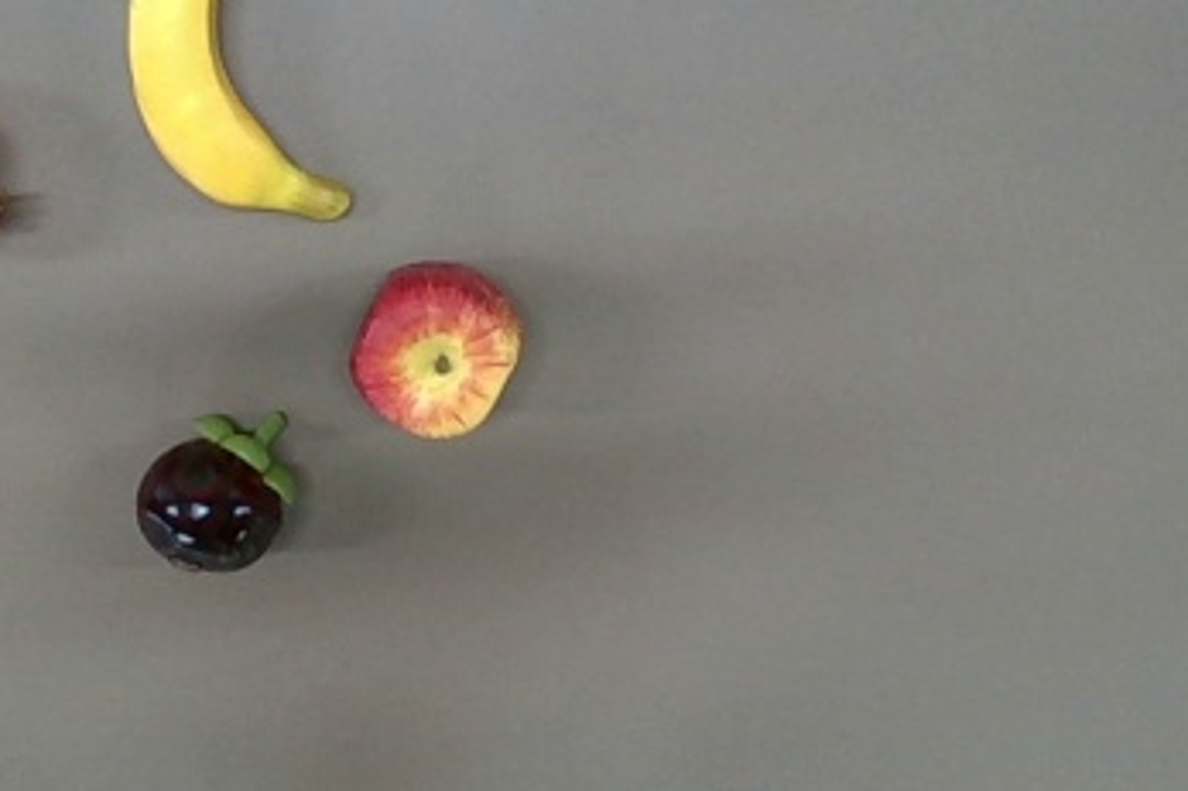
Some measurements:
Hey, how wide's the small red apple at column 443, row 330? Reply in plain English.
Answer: The small red apple at column 443, row 330 is roughly 61 millimeters across.
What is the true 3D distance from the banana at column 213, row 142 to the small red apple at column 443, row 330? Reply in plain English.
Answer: The distance separating the banana at column 213, row 142 and the small red apple at column 443, row 330 is roughly 119 millimeters.
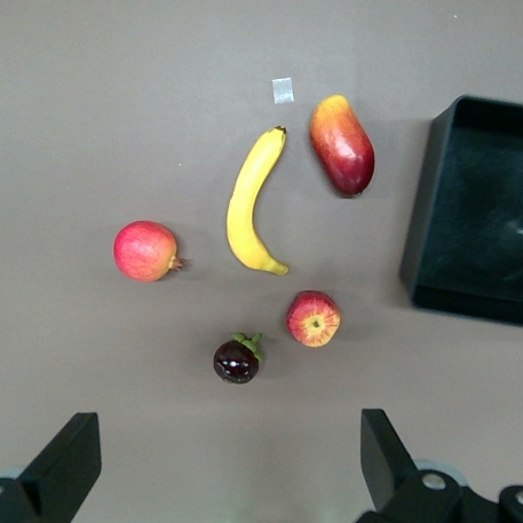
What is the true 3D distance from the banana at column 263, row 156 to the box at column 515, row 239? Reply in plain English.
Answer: The distance separating the banana at column 263, row 156 and the box at column 515, row 239 is roughly 355 millimeters.
